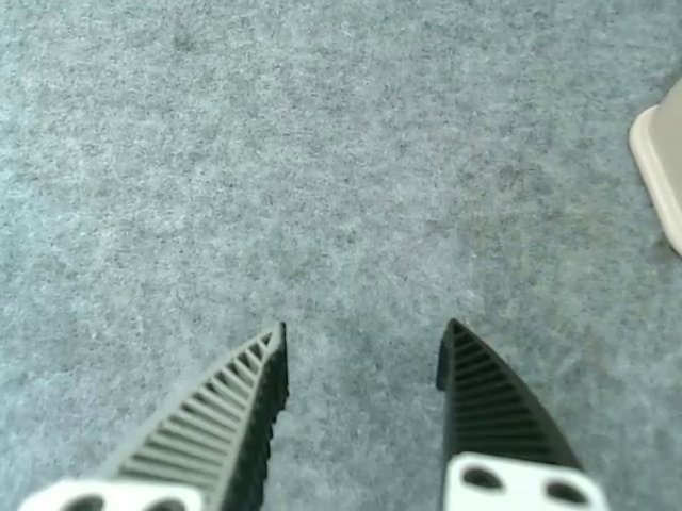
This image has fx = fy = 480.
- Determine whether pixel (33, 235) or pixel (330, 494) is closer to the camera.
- Pixel (330, 494).
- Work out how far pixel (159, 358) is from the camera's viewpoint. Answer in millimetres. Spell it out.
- One hundred seventy-five millimetres.
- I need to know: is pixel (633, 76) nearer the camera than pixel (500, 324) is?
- No.
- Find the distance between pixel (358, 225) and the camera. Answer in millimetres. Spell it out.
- One hundred eighty-six millimetres.
